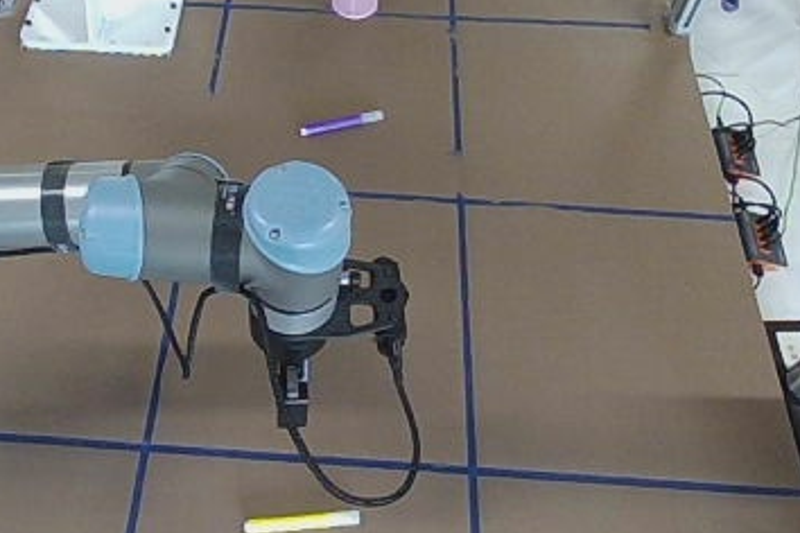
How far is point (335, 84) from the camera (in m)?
1.38
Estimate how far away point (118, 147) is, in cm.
129.7
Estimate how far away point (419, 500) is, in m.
0.98
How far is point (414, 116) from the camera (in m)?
1.34
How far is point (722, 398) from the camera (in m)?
1.06
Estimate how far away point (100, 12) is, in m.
1.40
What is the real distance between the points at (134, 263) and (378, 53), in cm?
91.3
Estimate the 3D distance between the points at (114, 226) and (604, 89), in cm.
103.2
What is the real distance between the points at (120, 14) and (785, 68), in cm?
121.1
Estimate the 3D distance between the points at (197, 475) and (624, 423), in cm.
53.2
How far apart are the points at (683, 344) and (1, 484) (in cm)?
88.7
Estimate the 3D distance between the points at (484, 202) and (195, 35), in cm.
57.9
